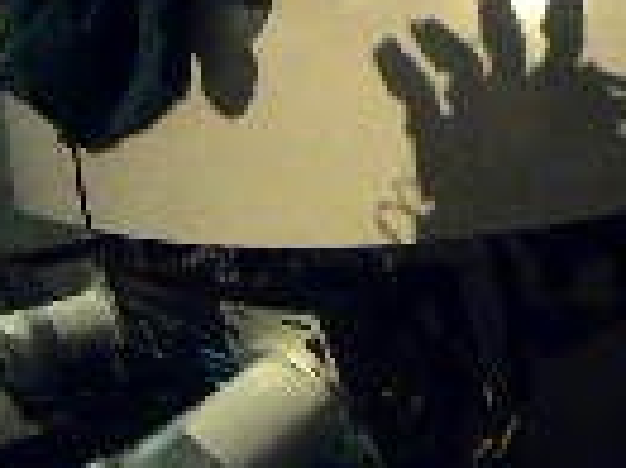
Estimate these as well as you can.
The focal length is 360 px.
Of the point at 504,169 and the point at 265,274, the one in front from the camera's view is the point at 504,169.
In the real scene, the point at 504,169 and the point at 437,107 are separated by 45 mm, point to point.
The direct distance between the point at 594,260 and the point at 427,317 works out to 494 mm.
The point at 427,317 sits 712 mm from the camera.
